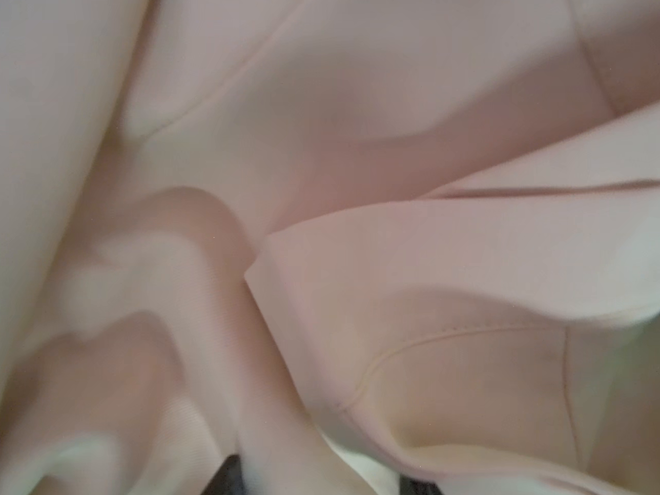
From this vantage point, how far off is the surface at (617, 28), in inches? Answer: 2.7
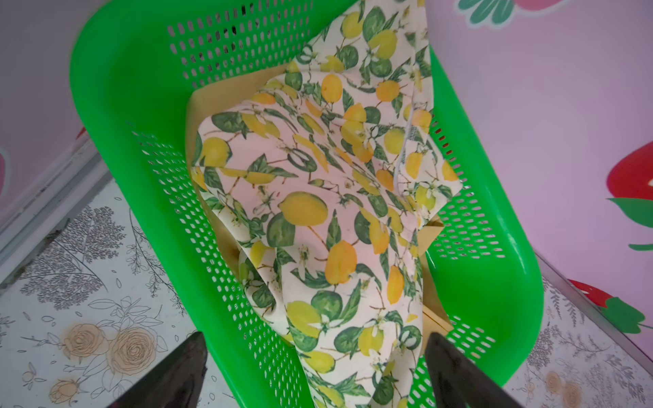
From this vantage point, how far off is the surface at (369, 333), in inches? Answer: 5.9
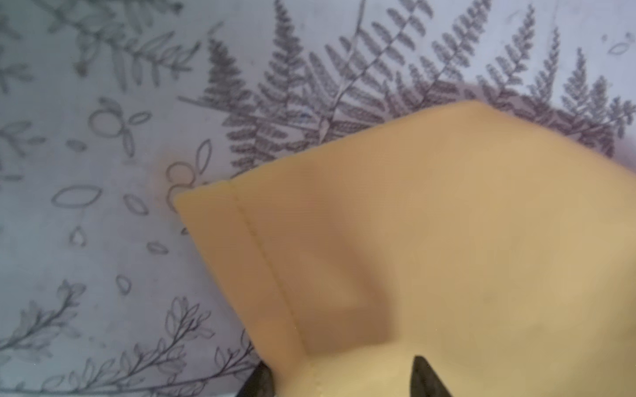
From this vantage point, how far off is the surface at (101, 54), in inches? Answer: 2.8
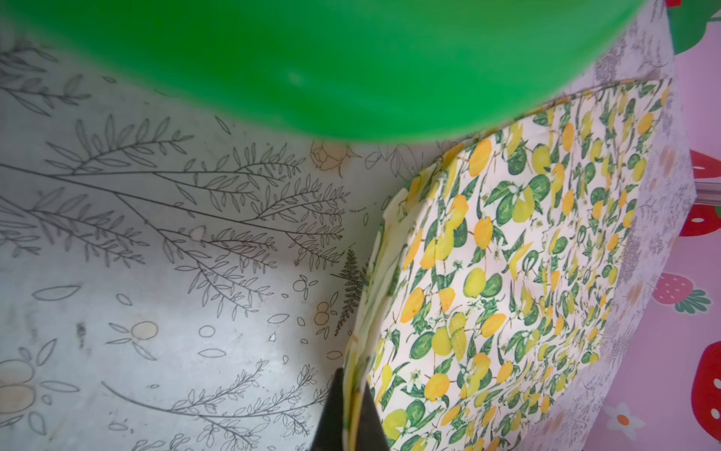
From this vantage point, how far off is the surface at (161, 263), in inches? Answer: 3.8
